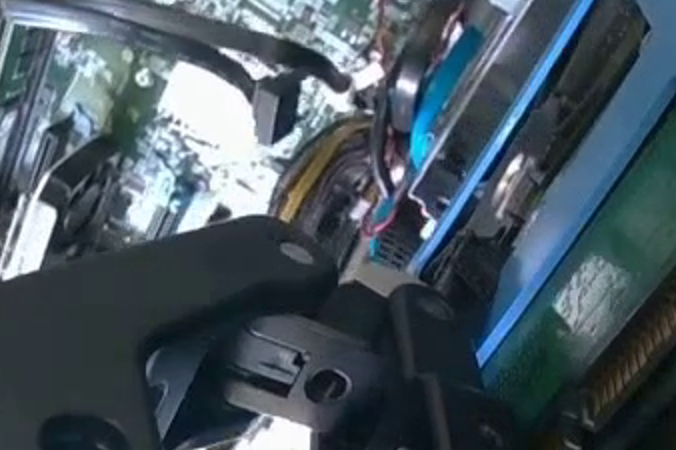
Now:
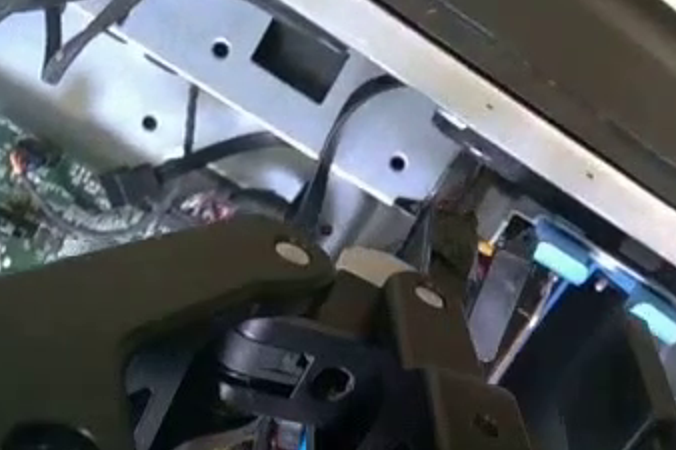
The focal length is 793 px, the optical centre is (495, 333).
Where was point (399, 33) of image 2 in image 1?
out of view
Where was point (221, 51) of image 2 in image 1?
out of view
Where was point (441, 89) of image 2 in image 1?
out of view
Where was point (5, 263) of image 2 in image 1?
out of view
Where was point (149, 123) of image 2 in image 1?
out of view
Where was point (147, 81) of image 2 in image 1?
out of view
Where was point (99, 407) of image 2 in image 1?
on the gripper
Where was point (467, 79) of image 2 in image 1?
out of view
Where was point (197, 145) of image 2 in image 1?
out of view
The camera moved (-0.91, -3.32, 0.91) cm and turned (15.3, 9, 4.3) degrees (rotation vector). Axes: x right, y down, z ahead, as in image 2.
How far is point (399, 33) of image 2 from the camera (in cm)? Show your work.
Same point in image 1: out of view, so can't triangulate
Estimated depth ~ 17.0 cm
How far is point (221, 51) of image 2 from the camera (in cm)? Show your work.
Same point in image 1: out of view, so can't triangulate
Estimated depth ~ 23.5 cm
